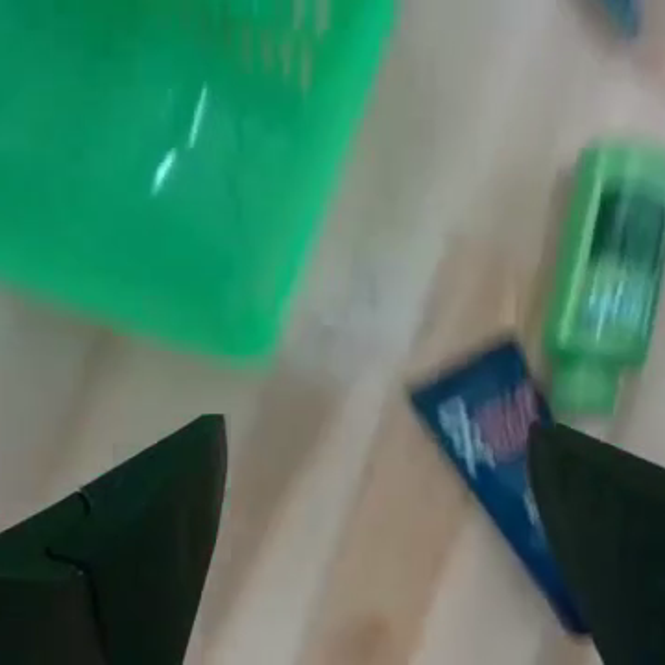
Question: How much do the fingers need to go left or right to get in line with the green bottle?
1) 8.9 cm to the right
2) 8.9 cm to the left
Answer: 1

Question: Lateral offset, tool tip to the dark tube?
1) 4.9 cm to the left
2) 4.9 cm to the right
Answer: 2

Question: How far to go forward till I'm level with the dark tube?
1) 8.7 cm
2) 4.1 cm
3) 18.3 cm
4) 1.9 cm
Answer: 1

